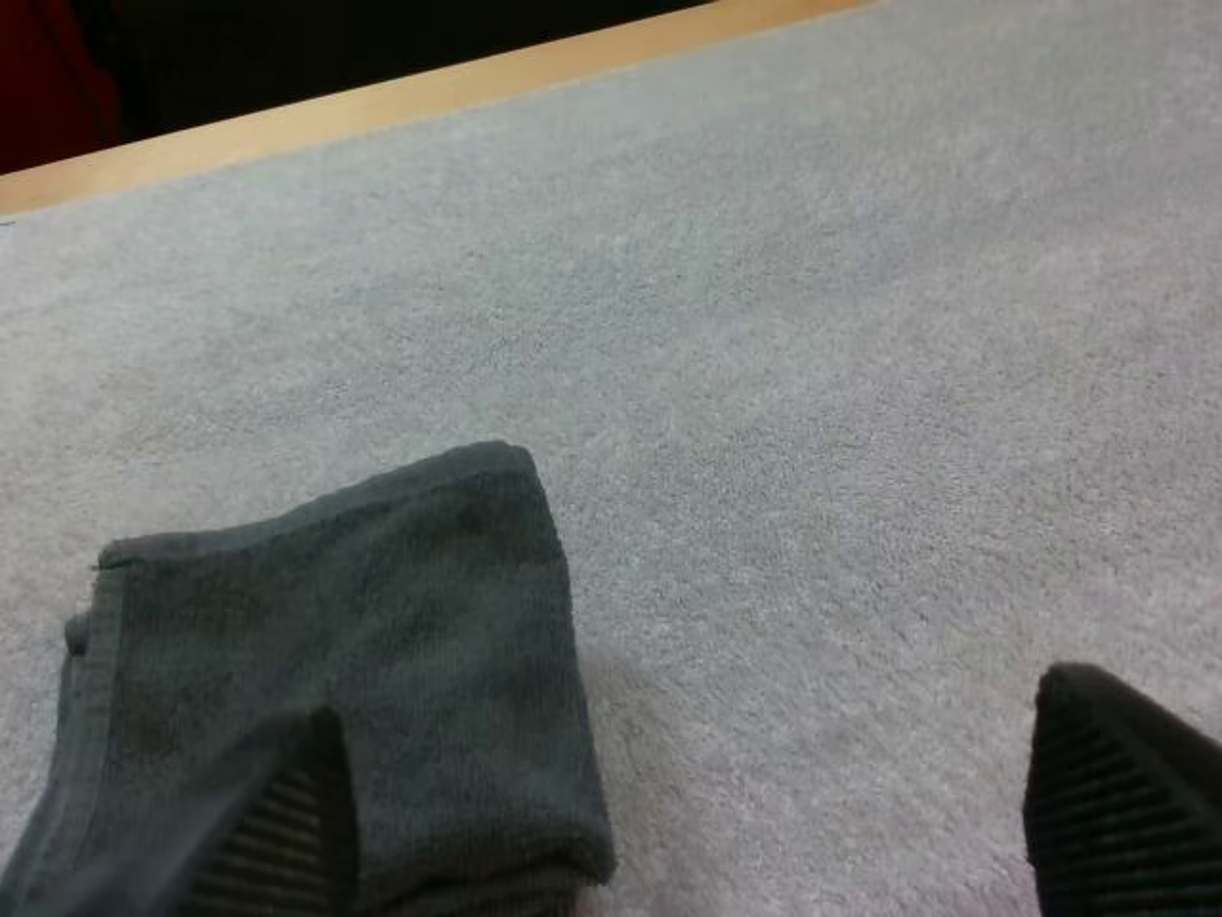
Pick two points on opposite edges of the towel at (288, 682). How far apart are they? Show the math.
Actual size ~ 15.9 cm
Edge pixels: (62, 686), (579, 678)
Size in the image = sqrt((579 - 62)**2 + (686 - 678)**2) = 517 px
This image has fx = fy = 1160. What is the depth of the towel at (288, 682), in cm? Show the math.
Distance from the camera = focal length * actual size / size in the image = 1160 * 15.9 / 517 = 35.7 cm
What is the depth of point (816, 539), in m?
0.42
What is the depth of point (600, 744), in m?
0.37
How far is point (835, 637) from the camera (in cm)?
38.6
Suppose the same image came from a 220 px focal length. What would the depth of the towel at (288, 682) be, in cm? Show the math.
Distance from the camera = focal length * actual size / size in the image = 220 * 15.9 / 517 = 6.8 cm
